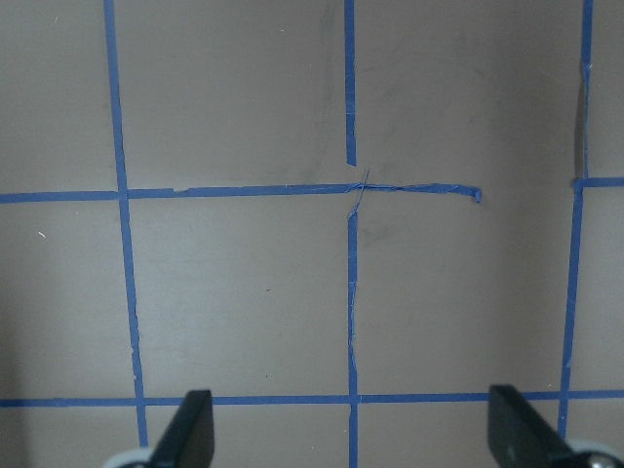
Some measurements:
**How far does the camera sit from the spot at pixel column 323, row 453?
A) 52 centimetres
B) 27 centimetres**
A

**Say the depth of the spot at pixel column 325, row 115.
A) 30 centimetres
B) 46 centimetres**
B

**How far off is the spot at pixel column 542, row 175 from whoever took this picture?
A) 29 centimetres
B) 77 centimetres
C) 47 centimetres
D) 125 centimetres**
C

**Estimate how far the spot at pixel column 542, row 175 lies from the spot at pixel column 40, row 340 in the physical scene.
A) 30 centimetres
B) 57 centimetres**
B

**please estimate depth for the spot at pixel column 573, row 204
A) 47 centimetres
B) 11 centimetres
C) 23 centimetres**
A

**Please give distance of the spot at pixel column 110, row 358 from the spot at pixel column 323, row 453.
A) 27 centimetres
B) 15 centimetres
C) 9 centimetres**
A

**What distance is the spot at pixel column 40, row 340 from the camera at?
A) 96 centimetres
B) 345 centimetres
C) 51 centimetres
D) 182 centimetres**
C

